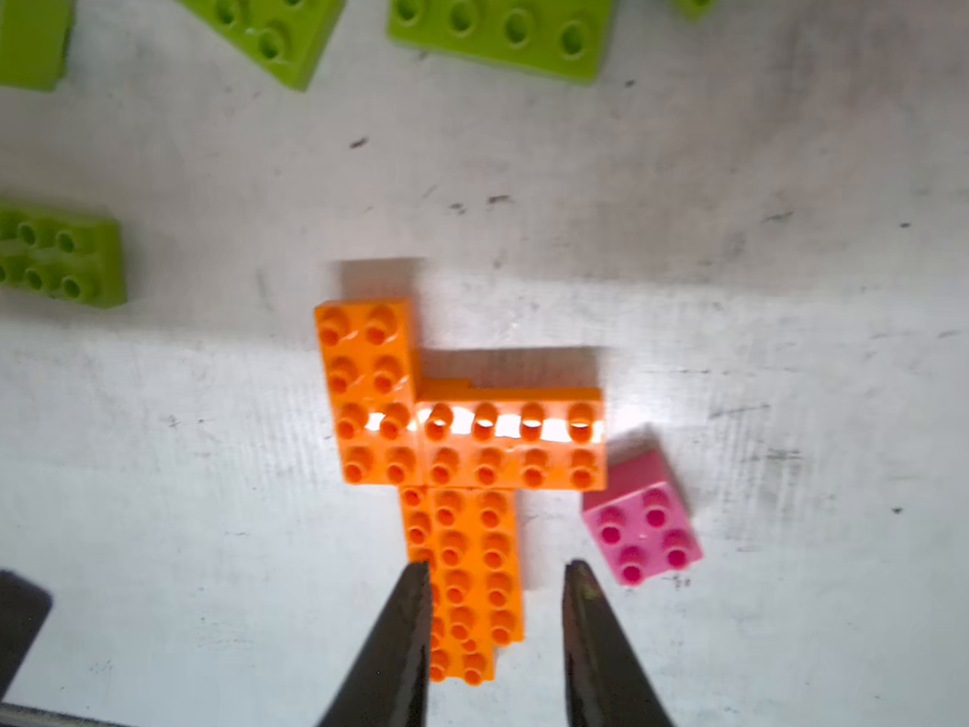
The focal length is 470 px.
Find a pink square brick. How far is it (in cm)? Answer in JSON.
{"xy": [636, 519], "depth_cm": 16.1}
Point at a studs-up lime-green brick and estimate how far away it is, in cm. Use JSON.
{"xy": [28, 246], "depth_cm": 17.6}
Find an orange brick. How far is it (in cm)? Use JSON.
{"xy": [497, 438], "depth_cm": 15.6}
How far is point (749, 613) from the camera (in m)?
0.19
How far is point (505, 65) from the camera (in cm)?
14.2
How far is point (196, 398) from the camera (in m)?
0.19
